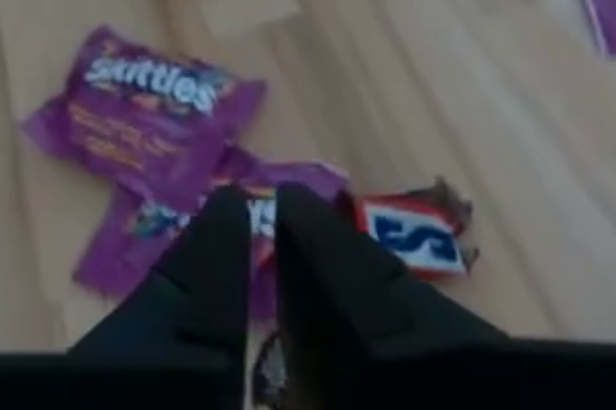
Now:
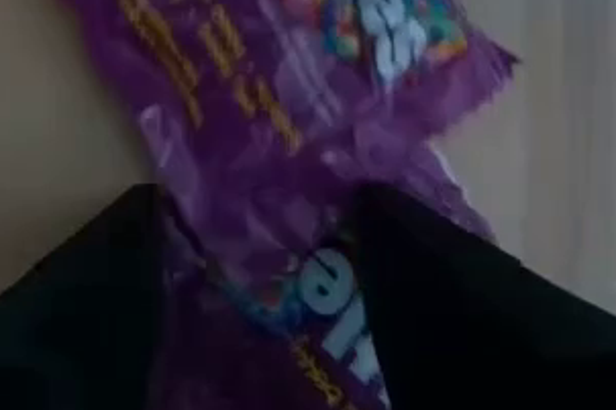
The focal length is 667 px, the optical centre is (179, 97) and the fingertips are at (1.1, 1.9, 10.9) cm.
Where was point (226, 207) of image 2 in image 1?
[181, 194]
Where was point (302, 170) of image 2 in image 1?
[197, 164]
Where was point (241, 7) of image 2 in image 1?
[131, 120]
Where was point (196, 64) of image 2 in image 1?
[128, 149]
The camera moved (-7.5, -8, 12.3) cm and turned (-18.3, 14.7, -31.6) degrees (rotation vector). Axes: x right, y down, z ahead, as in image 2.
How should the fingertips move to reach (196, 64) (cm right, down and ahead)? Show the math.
In image 1: (128, 149)
Lens distortion: small
Without the rotation = (128, 149) rotated by (18.3, -14.7, 31.6) degrees = (-9, -149)
Disparity in y = -149 − 64 = -213 px
Pixels from centre = -149 − 97 = -246 px
Depth = (focal length × move down − pixels from centre × move ahead) ÷ disparity = (667 × (-8) − (-246) × 12.3) ÷ (-213) = (-5336 − (-3025.8)) ÷ (-213) = -2310.2 ÷ (-213) = 10.8 cm
Right of the camera = (x − centre x) × depth ÷ focal length = (196 − 179) × 10.8 ÷ 667 = 0.3 cm
Down from the camera = (y − centre y) × depth ÷ focal length = (64 − 97) × 10.8 ÷ 667 = -0.5 cm
From the fingertips = (right, down, depth) − fingertips = (0.3, -0.5, 10.8) − (1.1, 1.9, 10.9) = (-0.8, -2.4, -0.1) cm
Between the fingers? no
